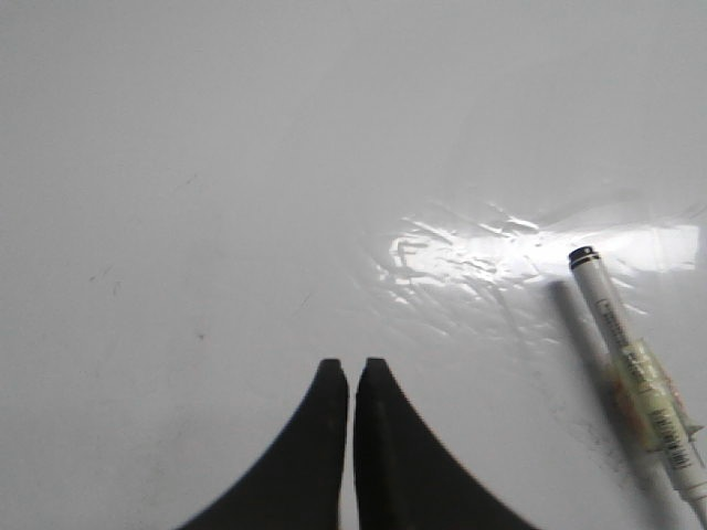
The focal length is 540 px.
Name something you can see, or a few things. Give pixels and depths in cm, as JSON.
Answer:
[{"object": "uncapped marker", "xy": [635, 381], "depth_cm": 24.4}]

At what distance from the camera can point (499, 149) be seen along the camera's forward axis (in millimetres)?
318

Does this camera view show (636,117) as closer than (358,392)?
No

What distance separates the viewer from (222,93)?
13.01 inches

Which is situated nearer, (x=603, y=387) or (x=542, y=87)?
(x=603, y=387)

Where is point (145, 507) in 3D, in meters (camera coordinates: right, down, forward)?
(-0.088, 0.112, 0.232)

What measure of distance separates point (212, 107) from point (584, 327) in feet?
0.784

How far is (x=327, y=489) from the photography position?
68 mm

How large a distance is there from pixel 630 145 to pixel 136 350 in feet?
0.959

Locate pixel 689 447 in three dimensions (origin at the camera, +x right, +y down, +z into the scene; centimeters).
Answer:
(13.9, 8.5, 22.7)

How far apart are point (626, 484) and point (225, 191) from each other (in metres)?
0.238

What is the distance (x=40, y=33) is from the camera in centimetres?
34.8

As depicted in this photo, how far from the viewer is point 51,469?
236 mm

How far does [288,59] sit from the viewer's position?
1.132ft

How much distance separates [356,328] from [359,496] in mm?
164

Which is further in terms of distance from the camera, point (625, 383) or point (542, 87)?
point (542, 87)

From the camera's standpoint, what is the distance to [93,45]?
0.345m

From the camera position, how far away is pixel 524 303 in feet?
0.904
